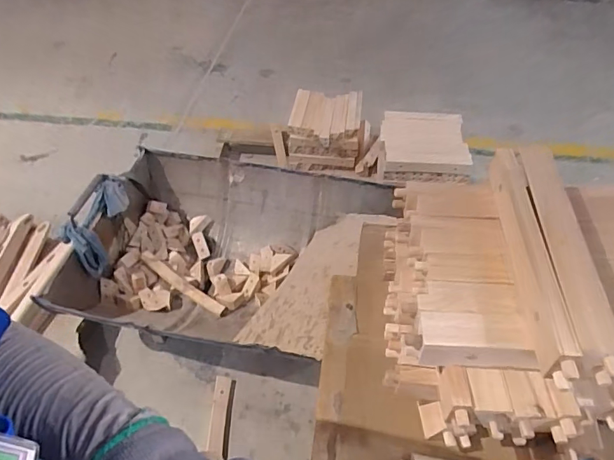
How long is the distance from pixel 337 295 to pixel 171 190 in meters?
1.006

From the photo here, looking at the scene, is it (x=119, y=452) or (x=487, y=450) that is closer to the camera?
(x=119, y=452)

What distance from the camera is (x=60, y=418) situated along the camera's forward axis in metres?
0.277

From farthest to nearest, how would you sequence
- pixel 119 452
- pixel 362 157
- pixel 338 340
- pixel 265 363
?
pixel 362 157 → pixel 265 363 → pixel 338 340 → pixel 119 452

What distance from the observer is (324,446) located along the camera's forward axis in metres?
0.477

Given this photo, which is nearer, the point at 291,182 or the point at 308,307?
the point at 308,307

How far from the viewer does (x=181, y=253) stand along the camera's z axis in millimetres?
1438

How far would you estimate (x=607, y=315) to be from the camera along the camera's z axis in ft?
1.227

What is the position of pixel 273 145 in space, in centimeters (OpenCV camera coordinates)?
(-14.4, -36.3, 194.9)

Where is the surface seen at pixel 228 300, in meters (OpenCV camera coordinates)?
(-0.231, 0.207, 1.346)

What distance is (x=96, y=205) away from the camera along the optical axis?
1267 millimetres

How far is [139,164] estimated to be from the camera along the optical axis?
1.438m

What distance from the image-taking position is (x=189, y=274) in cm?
139.2

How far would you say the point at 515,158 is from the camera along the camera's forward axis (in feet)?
1.619

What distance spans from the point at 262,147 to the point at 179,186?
23.60 inches

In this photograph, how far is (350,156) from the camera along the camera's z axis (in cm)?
169.3

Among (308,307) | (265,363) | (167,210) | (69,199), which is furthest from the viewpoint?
(69,199)

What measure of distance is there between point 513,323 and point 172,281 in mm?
1127

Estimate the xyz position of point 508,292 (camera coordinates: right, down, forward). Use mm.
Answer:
(188, 59, 427)

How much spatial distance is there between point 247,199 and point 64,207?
44.06 inches

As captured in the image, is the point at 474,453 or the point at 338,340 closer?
the point at 474,453

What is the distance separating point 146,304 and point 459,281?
1.085m

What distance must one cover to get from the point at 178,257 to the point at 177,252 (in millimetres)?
16
